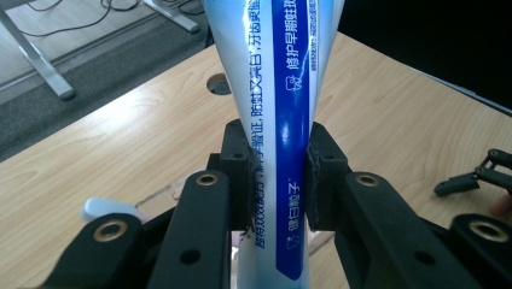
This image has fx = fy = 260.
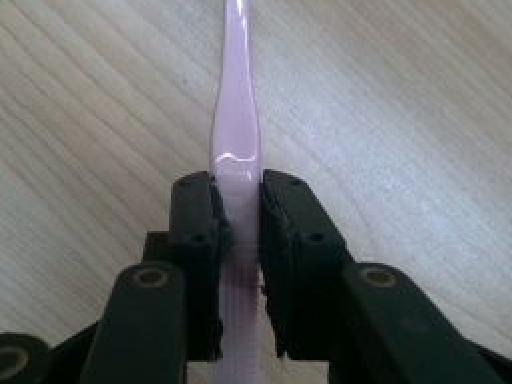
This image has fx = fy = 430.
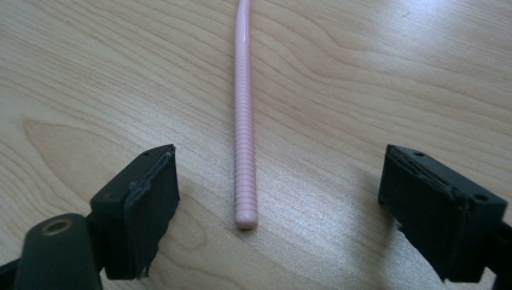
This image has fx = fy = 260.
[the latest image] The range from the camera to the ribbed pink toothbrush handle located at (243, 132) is 11 cm.
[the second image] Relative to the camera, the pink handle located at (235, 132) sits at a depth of 10 cm.
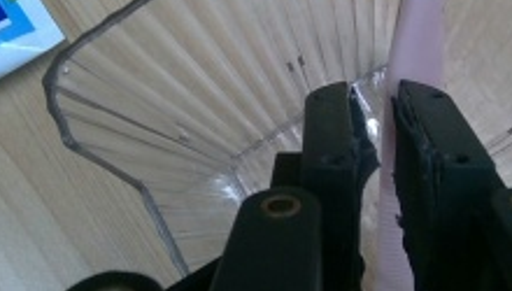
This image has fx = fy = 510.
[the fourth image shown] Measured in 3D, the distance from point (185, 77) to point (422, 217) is 6 cm.
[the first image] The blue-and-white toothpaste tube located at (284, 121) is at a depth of 8 cm.
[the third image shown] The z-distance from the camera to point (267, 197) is 10 cm.
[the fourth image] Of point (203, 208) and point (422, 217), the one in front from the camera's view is point (422, 217).
